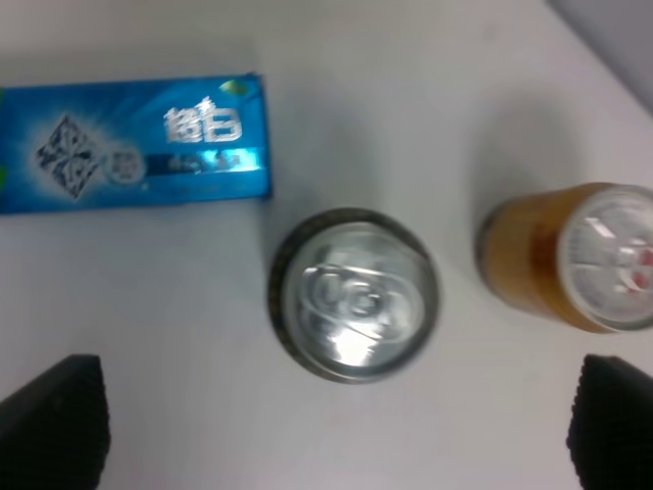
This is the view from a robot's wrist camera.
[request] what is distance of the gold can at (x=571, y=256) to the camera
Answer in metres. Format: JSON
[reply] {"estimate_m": 0.234}
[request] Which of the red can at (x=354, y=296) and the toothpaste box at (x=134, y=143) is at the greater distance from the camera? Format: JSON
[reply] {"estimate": "toothpaste box"}
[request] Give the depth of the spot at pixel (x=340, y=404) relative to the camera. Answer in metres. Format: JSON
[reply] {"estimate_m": 0.314}
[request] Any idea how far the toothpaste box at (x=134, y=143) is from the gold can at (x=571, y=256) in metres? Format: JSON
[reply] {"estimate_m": 0.186}
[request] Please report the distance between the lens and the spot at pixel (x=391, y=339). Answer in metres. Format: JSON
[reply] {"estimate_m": 0.217}
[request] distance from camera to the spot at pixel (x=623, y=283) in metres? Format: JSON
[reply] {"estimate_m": 0.235}
